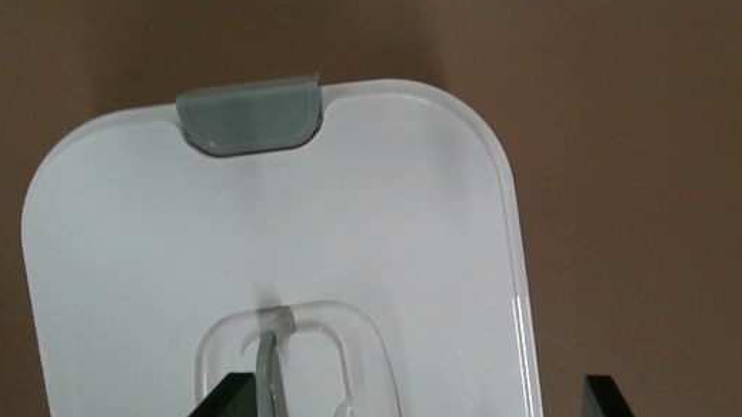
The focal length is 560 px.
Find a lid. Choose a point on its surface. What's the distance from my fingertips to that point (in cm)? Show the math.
Where the fingertips would meet: at (420, 405), depth ≈ 16.4 cm
Lid: at (343, 267), depth ≈ 26.5 cm
Forward = object depth - fingertip depth = 26.5 - 16.4 = 10.1 cm
Right of the fingertips ≈ -4.3 cm
Down from the fingertips ≈ -2.8 cm
Distance = √(forward² + right² + down²) = √(10.1² + (-4.3)² + (-2.8)²) = 11.3 cm
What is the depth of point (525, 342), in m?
0.276
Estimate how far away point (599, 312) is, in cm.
43.4
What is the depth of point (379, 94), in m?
0.258
